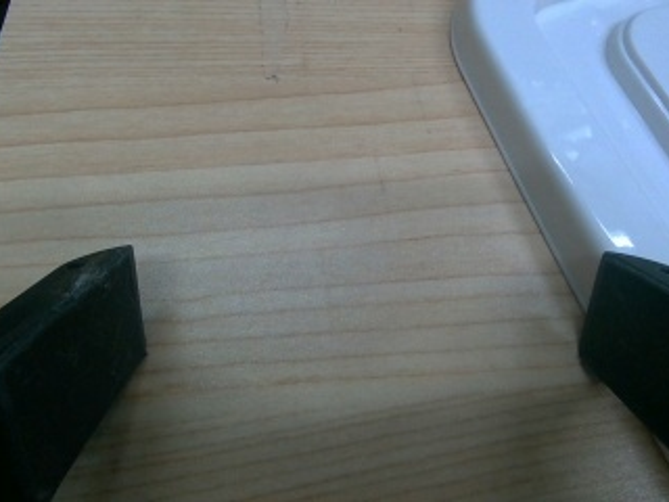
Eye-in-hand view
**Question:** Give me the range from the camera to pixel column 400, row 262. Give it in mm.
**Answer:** 105 millimetres from the camera.

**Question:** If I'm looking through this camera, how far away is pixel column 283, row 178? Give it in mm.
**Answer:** It's roughly 113 millimetres from the lens.

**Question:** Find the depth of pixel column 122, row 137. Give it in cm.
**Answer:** The depth is 11.7 centimetres.

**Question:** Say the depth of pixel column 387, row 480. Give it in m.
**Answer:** About 0.086 metres from the camera.

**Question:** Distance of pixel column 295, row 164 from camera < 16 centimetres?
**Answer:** Yes

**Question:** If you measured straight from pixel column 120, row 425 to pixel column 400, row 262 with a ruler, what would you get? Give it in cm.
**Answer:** Just about 6.8 centimetres.

